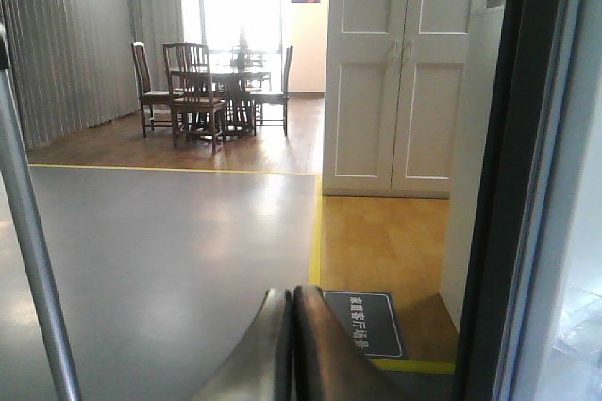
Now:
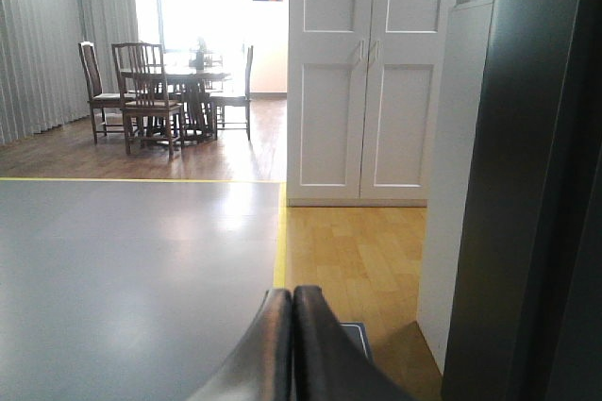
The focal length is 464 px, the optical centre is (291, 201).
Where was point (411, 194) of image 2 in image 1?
[440, 186]
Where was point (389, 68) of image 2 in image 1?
[421, 67]
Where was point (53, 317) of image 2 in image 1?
[121, 279]
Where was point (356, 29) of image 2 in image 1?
[390, 30]
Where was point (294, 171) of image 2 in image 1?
[330, 162]
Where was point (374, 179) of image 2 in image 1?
[405, 172]
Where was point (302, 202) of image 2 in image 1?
[336, 191]
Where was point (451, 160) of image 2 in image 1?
[471, 146]
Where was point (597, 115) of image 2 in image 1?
[514, 82]
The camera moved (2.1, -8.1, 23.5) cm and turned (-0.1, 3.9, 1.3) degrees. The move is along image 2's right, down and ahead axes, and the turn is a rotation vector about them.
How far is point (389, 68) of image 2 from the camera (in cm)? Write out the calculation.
Same point in image 1: (421, 67)
Lens distortion: small
Without the rotation = (421, 67) rotated by (0.1, -3.9, -1.3) degrees = (385, 66)
Disparity in x = 385 - 389 = -4 px, too small to triangulate
Depth ~ 268.4 cm
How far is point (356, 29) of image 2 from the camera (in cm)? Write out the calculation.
Same point in image 1: (390, 30)
Lens distortion: small
Without the rotation = (390, 30) rotated by (0.1, -3.9, -1.3) degrees = (354, 29)
Disparity in x = 354 - 356 = -2 px, too small to triangulate
Depth ~ 262.2 cm
